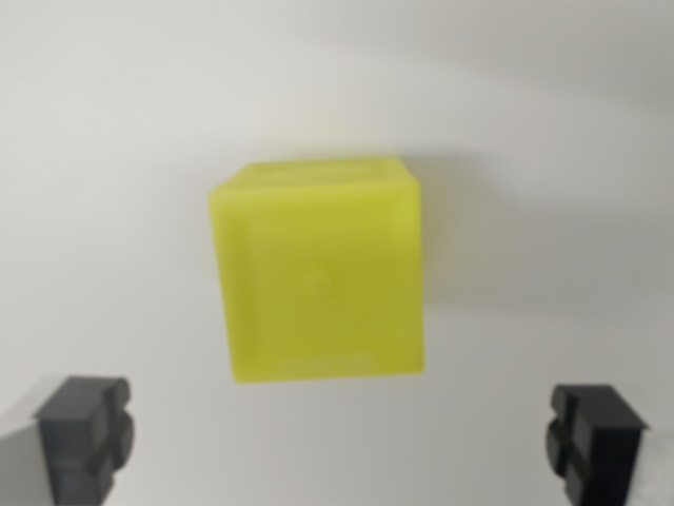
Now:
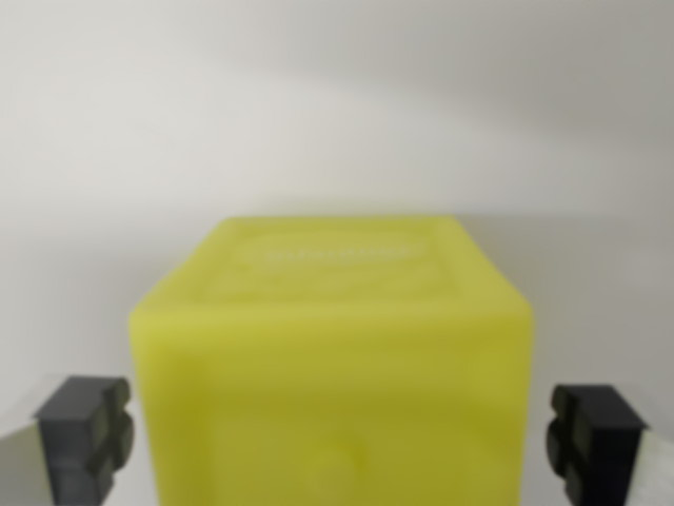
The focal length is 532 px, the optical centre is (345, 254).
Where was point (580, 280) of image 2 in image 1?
[485, 198]
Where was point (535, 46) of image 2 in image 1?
[443, 43]
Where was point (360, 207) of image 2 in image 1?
[336, 153]
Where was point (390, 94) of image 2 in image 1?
[352, 77]
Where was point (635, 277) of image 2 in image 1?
[521, 194]
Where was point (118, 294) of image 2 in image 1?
[177, 219]
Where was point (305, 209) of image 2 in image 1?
[300, 156]
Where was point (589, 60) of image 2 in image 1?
[478, 51]
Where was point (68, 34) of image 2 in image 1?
[144, 45]
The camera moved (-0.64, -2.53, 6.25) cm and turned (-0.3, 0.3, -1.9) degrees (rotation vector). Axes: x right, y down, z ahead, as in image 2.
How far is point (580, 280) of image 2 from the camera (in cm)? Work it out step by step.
In image 1: (485, 198)
Lens distortion: small
Without the rotation = (485, 198) rotated by (0.3, -0.3, 1.9) degrees = (484, 200)
Shift in x = 484 - 580 = -96 px
Pixels from centre = 484 - 345 = 139 px
Depth = (focal length * move right - pixels from centre * move ahead) / shift = (532 * (-0.64) - 139 * 6.25) / (-96) = (-340.48 - 868.75) / (-96) = -1209.23 / (-96) = 12.6 cm
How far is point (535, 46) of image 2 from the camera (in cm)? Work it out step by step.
In image 1: (443, 43)
Lens distortion: small
Without the rotation = (443, 43) rotated by (0.3, -0.3, 1.9) degrees = (447, 43)
Shift in x = 447 - 535 = -88 px
Pixels from centre = 447 - 345 = 102 px
Depth = (focal length * move right - pixels from centre * move ahead) / shift = (532 * (-0.64) - 102 * 6.25) / (-88) = (-340.48 - 637.5) / (-88) = -977.98 / (-88) = 11.1 cm
